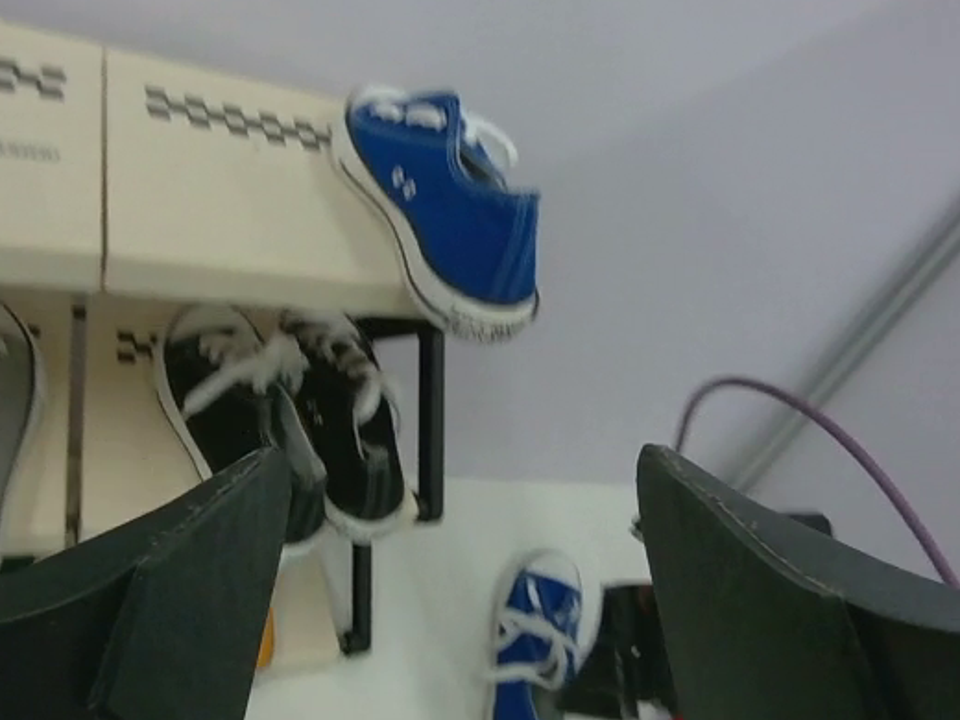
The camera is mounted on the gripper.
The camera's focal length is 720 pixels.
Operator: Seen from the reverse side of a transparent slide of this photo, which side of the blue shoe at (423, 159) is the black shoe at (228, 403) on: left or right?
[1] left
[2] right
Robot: [2] right
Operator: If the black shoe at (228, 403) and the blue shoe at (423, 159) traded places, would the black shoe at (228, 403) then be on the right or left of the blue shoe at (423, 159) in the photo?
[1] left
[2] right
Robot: [2] right
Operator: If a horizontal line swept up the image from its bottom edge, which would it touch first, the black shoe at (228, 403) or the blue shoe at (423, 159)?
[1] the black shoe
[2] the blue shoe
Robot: [1] the black shoe
